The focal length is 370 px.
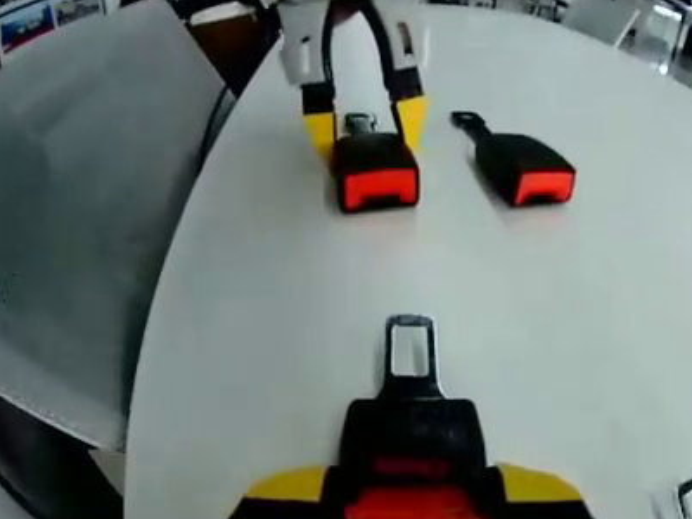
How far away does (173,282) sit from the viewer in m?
0.207

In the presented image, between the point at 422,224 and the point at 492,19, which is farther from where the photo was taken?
the point at 492,19

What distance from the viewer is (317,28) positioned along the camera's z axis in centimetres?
20.7

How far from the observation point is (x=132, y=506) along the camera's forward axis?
0.115m

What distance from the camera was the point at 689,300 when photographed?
0.153 metres

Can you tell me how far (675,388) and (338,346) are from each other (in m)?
0.173

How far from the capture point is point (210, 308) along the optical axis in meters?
0.188

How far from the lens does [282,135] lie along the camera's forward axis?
0.330m

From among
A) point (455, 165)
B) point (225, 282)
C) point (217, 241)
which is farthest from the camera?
point (455, 165)

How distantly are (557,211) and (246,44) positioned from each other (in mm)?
1346

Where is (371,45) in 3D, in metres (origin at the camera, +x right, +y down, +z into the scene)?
(0.032, -0.409, 0.613)

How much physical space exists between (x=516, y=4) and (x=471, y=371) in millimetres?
5891

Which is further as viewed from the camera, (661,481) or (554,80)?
(554,80)

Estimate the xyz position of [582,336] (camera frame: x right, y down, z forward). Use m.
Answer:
(0.114, 0.035, 0.149)

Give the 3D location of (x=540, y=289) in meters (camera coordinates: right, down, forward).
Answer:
(0.101, 0.014, 0.172)

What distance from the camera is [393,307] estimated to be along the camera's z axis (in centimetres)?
17.5

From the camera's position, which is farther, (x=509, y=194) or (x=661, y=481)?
(x=509, y=194)

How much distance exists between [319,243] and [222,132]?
0.229 m

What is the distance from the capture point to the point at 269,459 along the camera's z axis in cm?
12.8

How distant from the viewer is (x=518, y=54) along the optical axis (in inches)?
22.75

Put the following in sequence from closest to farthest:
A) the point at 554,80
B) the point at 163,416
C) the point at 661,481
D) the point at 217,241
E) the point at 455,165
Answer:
the point at 661,481 < the point at 163,416 < the point at 217,241 < the point at 455,165 < the point at 554,80

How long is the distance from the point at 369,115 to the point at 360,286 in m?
0.216

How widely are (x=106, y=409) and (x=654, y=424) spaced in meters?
0.270
